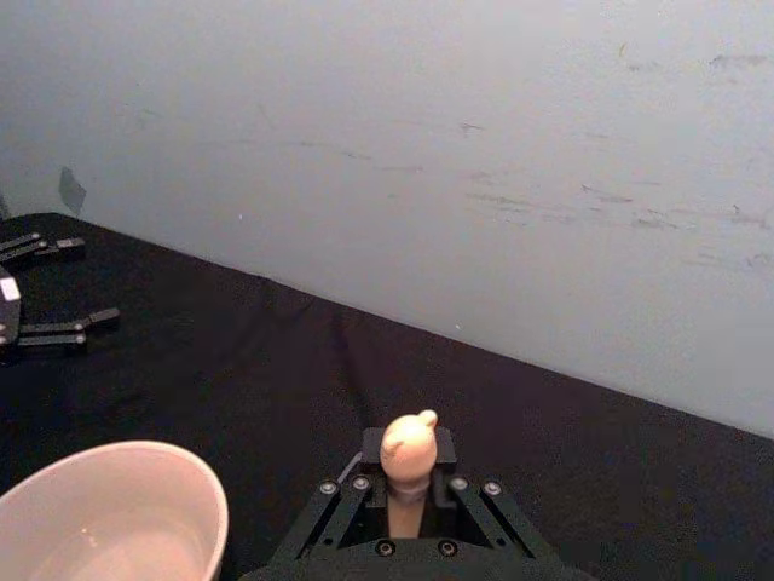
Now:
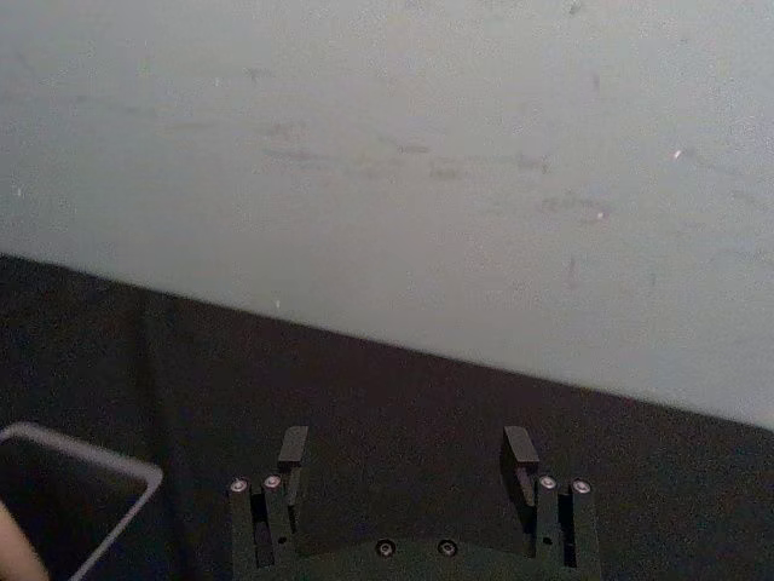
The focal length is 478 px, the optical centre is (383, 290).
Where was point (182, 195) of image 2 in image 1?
[381, 227]
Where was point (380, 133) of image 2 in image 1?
[583, 183]
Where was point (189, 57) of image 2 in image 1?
[405, 111]
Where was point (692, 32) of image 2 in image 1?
out of view
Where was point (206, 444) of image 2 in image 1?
hidden
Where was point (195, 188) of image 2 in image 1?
[394, 222]
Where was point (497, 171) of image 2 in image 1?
[705, 224]
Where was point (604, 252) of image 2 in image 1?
out of view
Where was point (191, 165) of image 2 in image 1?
[394, 202]
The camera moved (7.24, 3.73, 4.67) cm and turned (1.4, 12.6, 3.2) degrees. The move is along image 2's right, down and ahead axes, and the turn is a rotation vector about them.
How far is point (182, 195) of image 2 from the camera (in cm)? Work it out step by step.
In image 1: (381, 227)
Lens distortion: small
Corrected for the turn = (381, 227) rotated by (-1.4, -12.6, -3.2) degrees = (271, 241)
Shift in x = 271 − 182 = 89 px
Pixels from centre = 271 − 383 = -112 px
Depth = (focal length × move right − pixels from centre × move ahead) / shift = (478 × 7.24 − (-112) × 4.67) / 89 = (3460.72 − (-523.04)) / 89 = 3983.76 / 89 = 44.8 cm
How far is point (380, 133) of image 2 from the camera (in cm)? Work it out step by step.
In image 1: (583, 183)
Lens distortion: small
Corrected for the turn = (583, 183) rotated by (-1.4, -12.6, -3.2) degrees = (462, 194)
Shift in x = 462 − 380 = 82 px
Pixels from centre = 462 − 383 = 79 px
Depth = (focal length × move right − pixels from centre × move ahead) / shift = (478 × 7.24 − 79 × 4.67) / 82 = (3460.72 − 368.93) / 82 = 3091.79 / 82 = 37.7 cm
